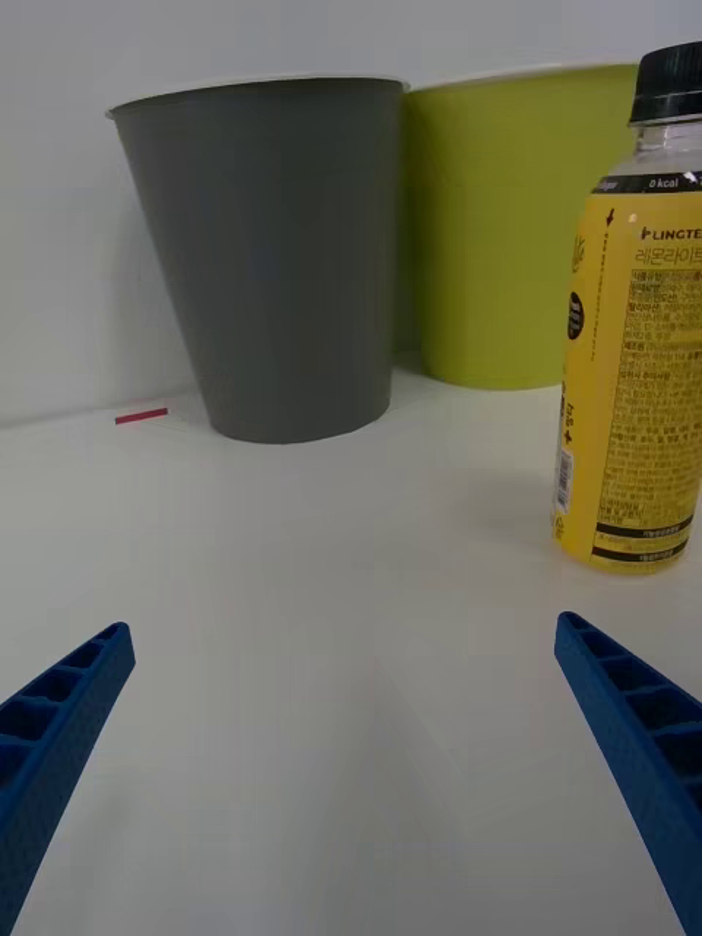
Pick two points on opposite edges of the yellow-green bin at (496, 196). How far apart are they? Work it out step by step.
Physical span: about 22.3 cm
Opposite edges: (519, 75), (519, 386)
Apparent span = 386 - 75 = 311 px
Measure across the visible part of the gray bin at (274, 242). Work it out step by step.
Physical span: about 22.5 cm
Opposite edges: (254, 84), (290, 442)
Apparent span = sqrt((290 - 254)^2 + (442 - 84)^2) = 360 px
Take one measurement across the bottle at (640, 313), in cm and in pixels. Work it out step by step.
Physical span: about 20.2 cm
Opposite edges: (620, 570), (662, 50)
Apparent span = sqrt((662 - 620)^2 + (570 - 50)^2) = 522 px
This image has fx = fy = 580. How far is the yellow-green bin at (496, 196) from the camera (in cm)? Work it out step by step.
Depth = focal length * physical span / apparent span = 580 * 22.3 / 311 = 41.6 cm
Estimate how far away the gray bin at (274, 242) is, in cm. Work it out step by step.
Depth = focal length * physical span / apparent span = 580 * 22.5 / 360 = 36.2 cm
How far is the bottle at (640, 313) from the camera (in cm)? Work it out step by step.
Depth = focal length * physical span / apparent span = 580 * 20.2 / 522 = 22.4 cm
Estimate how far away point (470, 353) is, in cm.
49.1
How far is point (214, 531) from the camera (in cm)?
33.3
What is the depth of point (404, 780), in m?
0.18
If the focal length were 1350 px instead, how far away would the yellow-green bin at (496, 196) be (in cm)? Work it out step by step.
Depth = focal length * physical span / apparent span = 1350 * 22.3 / 311 = 96.8 cm
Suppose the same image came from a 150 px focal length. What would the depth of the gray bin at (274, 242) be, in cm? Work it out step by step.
Depth = focal length * physical span / apparent span = 150 * 22.5 / 360 = 9.4 cm
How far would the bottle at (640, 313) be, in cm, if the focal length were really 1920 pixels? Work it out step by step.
Depth = focal length * physical span / apparent span = 1920 * 20.2 / 522 = 74.3 cm
